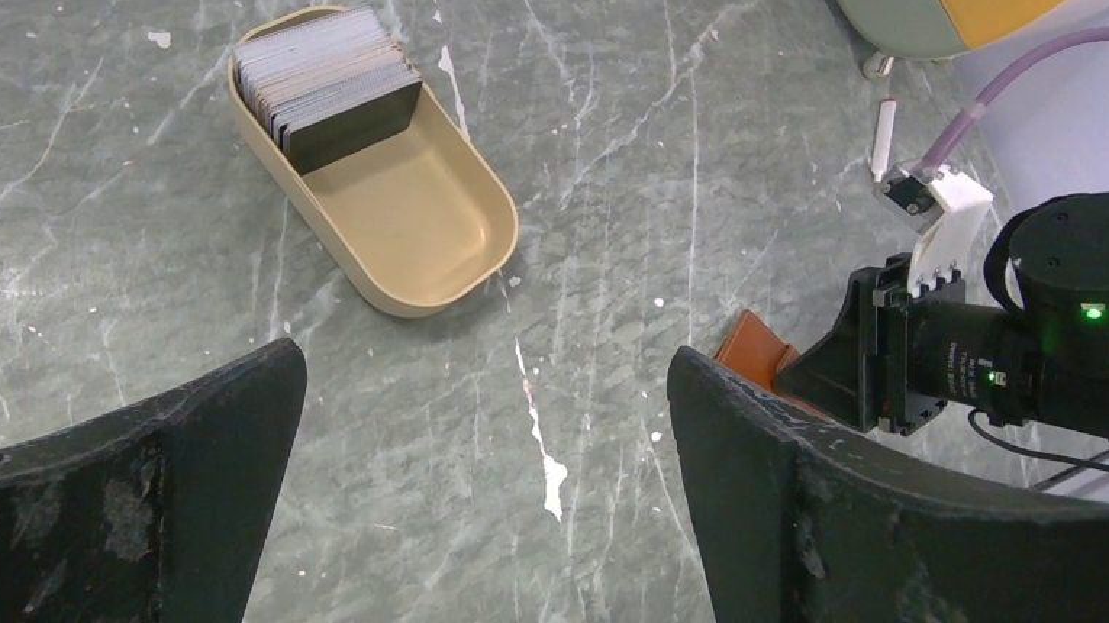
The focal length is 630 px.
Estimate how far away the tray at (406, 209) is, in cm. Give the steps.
Physical span: about 10.8 cm
Opposite edges: (301, 214), (441, 107)
Span in pixels = sqrt((441 - 301)^2 + (214 - 107)^2) = 176 px
Depth = focal length * physical span / span in pixels = 630 * 10.8 / 176 = 38.7 cm
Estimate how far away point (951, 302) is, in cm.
35.4
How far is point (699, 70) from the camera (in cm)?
53.6
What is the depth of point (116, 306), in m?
0.33
